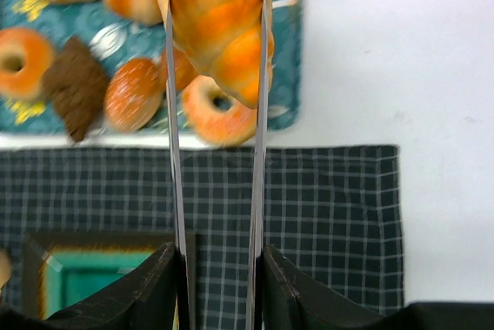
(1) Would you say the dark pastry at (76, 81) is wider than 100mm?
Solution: no
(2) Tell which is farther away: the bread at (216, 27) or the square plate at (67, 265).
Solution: That's the square plate.
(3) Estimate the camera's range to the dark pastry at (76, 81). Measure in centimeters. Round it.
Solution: The dark pastry at (76, 81) sits about 35cm away.
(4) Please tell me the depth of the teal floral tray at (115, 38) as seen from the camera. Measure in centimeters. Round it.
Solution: The teal floral tray at (115, 38) sits about 40cm away.
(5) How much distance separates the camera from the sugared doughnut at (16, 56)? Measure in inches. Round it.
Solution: 15in.
